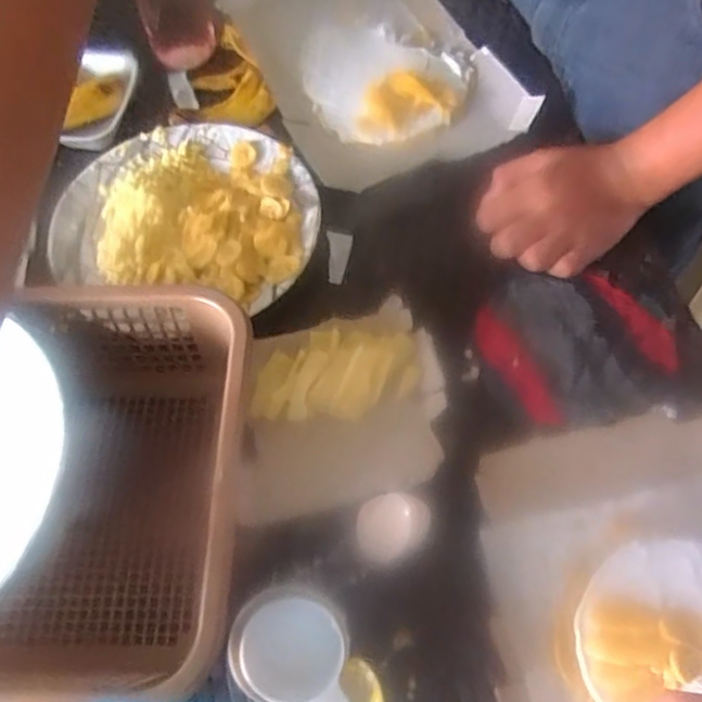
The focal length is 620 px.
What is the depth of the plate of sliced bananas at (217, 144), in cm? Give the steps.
Endpoints: (48, 221), (321, 220)
Actual size ≈ 24.3 cm
Size in the image = √((321 - 48)² + (221 - 220)²) = 273 px
Depth = focal length · actual size / size in the image = 620 · 24.3 / 273 = 55.2 cm
